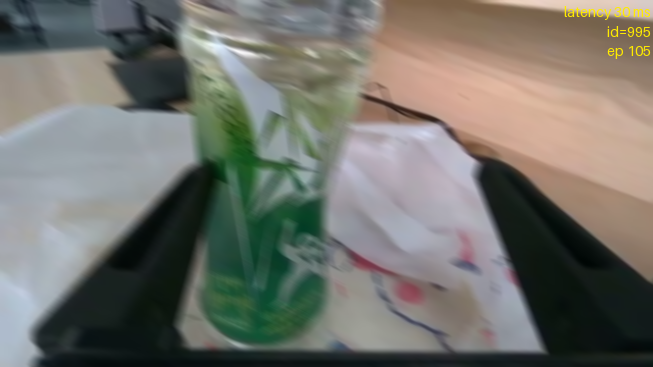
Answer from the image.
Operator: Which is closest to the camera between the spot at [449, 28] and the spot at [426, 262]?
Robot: the spot at [426, 262]
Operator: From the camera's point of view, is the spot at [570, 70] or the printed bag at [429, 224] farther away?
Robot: the spot at [570, 70]
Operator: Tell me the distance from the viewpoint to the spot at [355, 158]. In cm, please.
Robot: ~26.9 cm
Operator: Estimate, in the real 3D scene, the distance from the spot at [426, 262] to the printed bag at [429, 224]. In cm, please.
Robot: ~2.7 cm
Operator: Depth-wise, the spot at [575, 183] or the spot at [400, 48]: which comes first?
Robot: the spot at [575, 183]
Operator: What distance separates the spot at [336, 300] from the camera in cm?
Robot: ~20.9 cm
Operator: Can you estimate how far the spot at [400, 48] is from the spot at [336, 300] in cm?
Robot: ~38.3 cm
